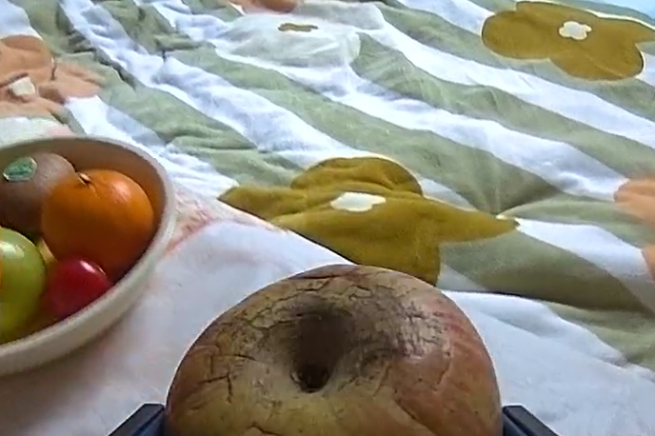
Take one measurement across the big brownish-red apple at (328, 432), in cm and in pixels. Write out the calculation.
Physical size ≈ 5.9 cm
Endpoints: (166, 432), (501, 432)
Apparent size = 501 - 166 = 335 px
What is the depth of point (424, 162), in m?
0.803
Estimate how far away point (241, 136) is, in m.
0.878
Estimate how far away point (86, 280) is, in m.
0.336
